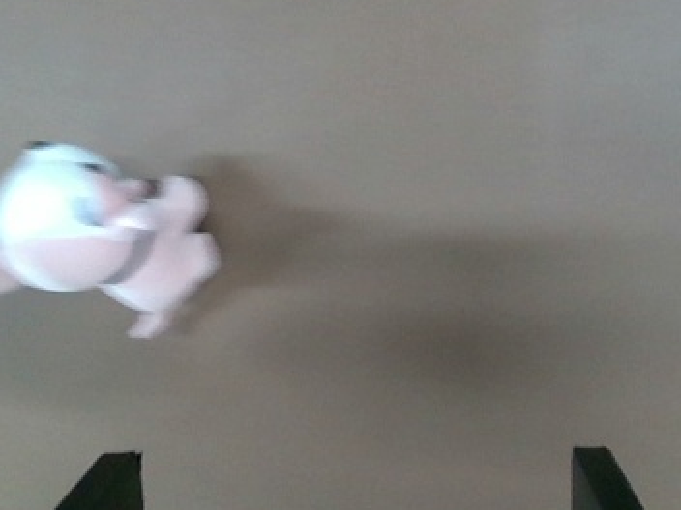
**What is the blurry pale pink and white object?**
a stuffed animal toy

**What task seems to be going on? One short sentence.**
The gripper seems to be moving near a plush toy, perhaps to pick it up.

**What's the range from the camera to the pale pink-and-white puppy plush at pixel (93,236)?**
56.2 cm

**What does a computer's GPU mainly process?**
graphics

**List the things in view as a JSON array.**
["plush toy", "gripper fingers", "plain surface"]

